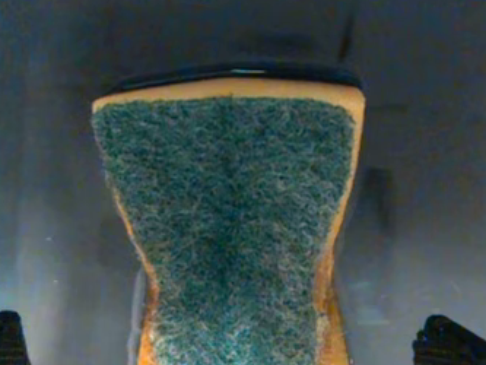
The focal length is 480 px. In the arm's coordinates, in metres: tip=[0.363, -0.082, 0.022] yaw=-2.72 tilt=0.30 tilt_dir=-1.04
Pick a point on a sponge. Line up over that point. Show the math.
Sponge: pixel (228, 149)
Where the gripper would land: (217, 325)
Offset right in the image: about 0.002 m
Offset up in the image: about 0.037 m
Image right, in the arm's axes = (cos(yaw), sin(yaw)) = (cos(-2.72), sin(-2.72)) = (-0.912, -0.409)
Image up, in the arm's axes = (-sin(yaw), cos(yaw)) = (0.409, -0.912)
Move = offset right * image right + offset up * image up = 0.002 * (-0.912, -0.409) + 0.037 * (0.409, -0.912) = (0.013, -0.035) m
Target = tip + move = (0.363, -0.082) + (0.013, -0.035) = (0.376, -0.117) m
Length of the move = sqrt(0.013^2 + (-0.035)^2) = 0.037 m
Lined up to begin with (within 0.02 m)? 0.037 >= 0.02, so no
